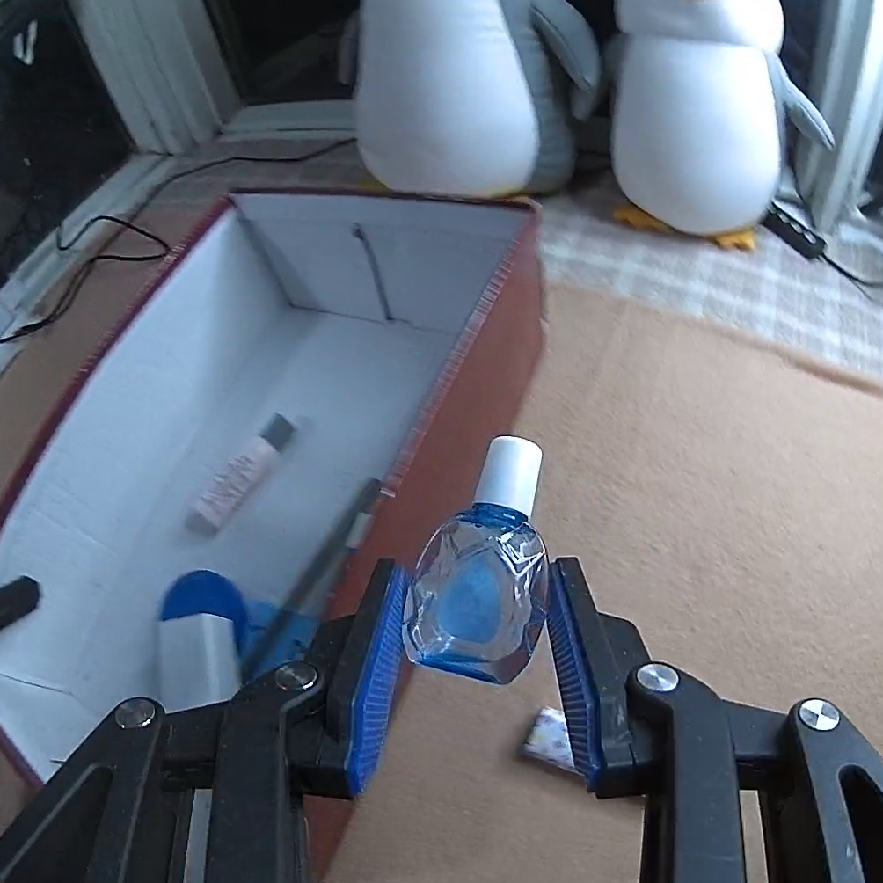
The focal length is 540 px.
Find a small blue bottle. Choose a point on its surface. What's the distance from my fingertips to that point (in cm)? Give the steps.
Where the fingertips would meet: at (479, 584), depth ~ 12.9 cm
Small blue bottle: at (474, 602), depth ~ 11.3 cm
Ahead = object depth - fingertip depth = 11.3 - 12.9 = -1.6 cm
Right of the fingertips ~ -0.1 cm
Down from the fingertips ~ 0.0 cm
Total distance = sqrt(ahead**2 + right**2 + down**2) = sqrt((-1.6)**2 + (-0.1)**2 + 0.0**2) = 1.6 cm
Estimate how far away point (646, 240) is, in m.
0.36
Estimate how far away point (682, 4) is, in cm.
22.5
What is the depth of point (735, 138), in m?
0.27
